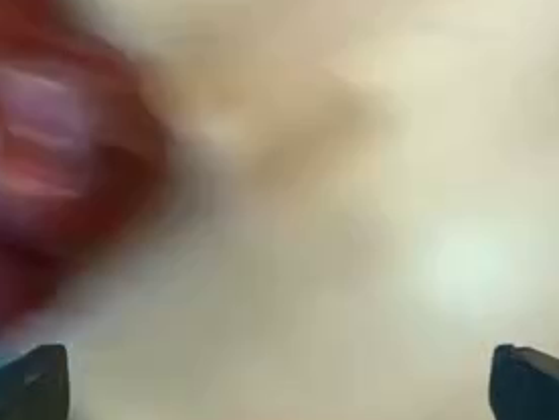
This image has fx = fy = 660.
The spot at pixel column 3, row 165 vs the spot at pixel column 110, row 404: is the first one nearer the camera? Reply YES or NO.
YES

The spot at pixel column 521, row 372 vs the spot at pixel column 549, row 11: is the first one nearer the camera? Reply YES or NO.
YES

Camera distance of the spot at pixel column 5, row 321? Round it. Answer in a sentence.
I'd estimate 23 cm.

Distance of the spot at pixel column 33, row 145 from camera < 50 cm? Reply YES or NO.
YES

does the spot at pixel column 53, row 122 exceed 10 cm in distance from the camera
Reply YES or NO.
YES

